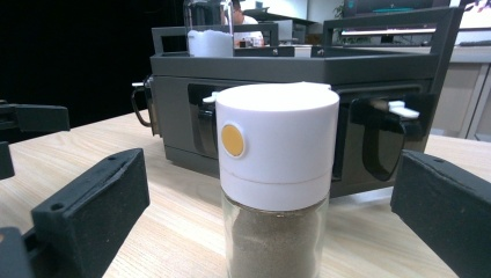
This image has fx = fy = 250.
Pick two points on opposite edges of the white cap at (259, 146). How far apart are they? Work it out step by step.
True size ≈ 5.8 cm
Edges: (218, 146), (334, 146)
Size in the image = 334 - 218 = 116 px
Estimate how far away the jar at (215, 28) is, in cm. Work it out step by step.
True size ≈ 5.6 cm
Edges: (187, 28), (232, 28)
Size in the image = 232 - 187 = 45 px
Depth = focal length · true size / size in the image = 250 · 5.6 / 45 = 31.1 cm
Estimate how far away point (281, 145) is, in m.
0.11
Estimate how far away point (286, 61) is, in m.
0.23
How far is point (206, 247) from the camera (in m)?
0.23
